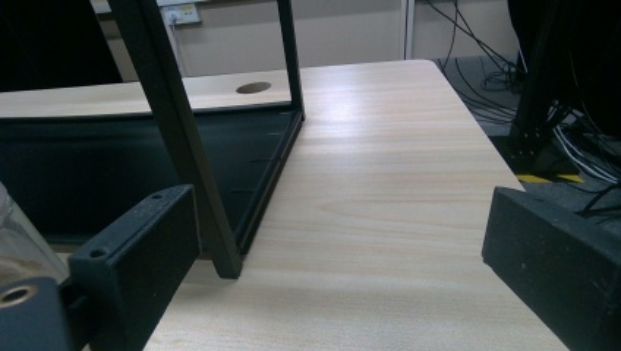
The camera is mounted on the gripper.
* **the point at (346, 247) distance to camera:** 22.6 cm.
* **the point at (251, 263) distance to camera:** 22.1 cm.
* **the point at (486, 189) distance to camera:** 26.7 cm.
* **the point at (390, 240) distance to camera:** 22.8 cm.
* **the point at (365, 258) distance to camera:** 21.7 cm.
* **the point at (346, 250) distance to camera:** 22.4 cm.
